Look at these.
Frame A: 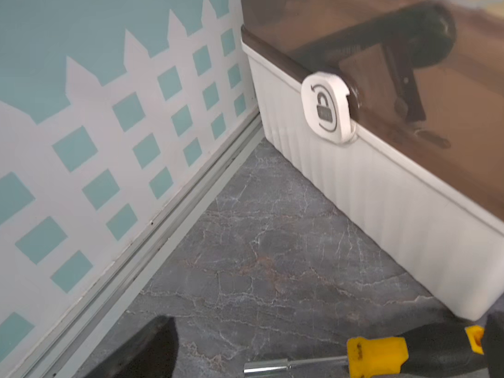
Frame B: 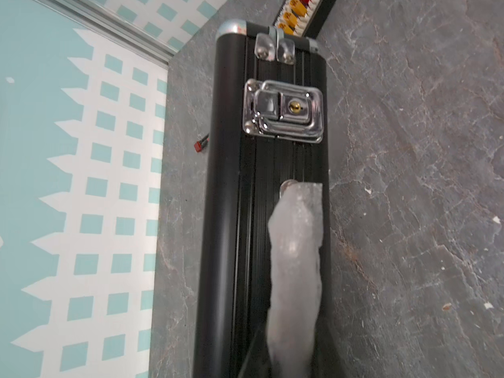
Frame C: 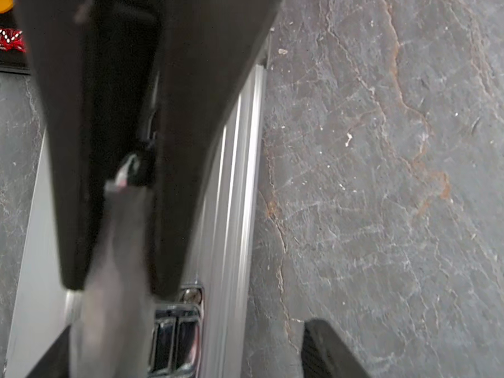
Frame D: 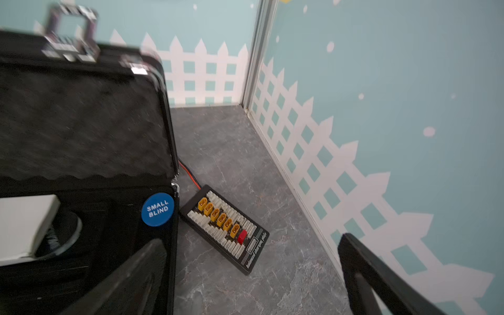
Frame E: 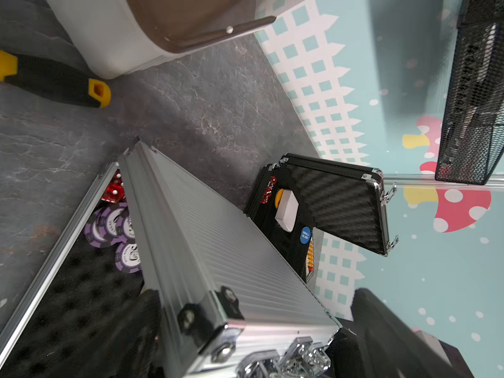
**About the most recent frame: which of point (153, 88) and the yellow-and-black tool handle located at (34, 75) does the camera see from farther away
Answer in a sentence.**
Given point (153, 88) and the yellow-and-black tool handle located at (34, 75), the farther one from the lens is point (153, 88).

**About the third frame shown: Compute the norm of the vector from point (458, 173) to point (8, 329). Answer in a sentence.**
The 3D distance between point (458, 173) and point (8, 329) comes to 37.3 cm.

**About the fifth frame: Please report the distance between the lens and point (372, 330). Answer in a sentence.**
Relative to the camera, point (372, 330) sits at a depth of 7.6 cm.

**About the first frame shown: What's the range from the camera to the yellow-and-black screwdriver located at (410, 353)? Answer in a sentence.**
Relative to the camera, the yellow-and-black screwdriver located at (410, 353) sits at a depth of 21.0 cm.

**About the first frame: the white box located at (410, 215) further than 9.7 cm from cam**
yes

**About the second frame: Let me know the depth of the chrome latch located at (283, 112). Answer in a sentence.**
The distance from the camera to the chrome latch located at (283, 112) is 13.0 cm.

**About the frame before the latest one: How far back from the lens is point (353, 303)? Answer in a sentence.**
Point (353, 303) appears at a camera distance of 8.4 cm.

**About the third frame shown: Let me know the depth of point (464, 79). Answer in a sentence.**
Point (464, 79) appears at a camera distance of 23.0 cm.

